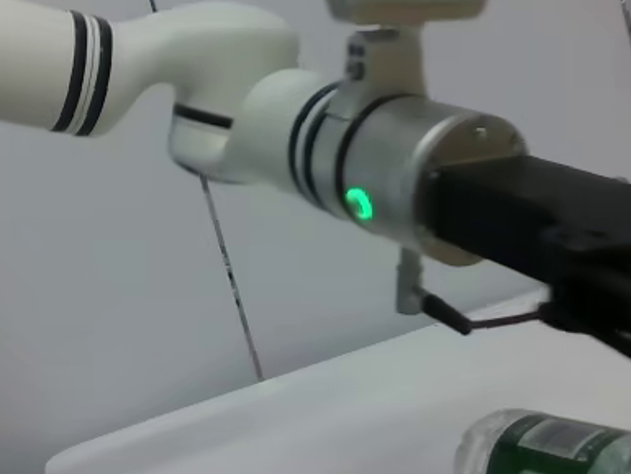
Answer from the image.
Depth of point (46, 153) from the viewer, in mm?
803 mm
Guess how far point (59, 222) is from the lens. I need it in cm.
81.0 cm
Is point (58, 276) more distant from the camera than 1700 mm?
No
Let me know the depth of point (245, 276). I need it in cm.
85.9 cm
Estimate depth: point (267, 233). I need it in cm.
85.9 cm
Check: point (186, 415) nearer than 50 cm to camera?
No
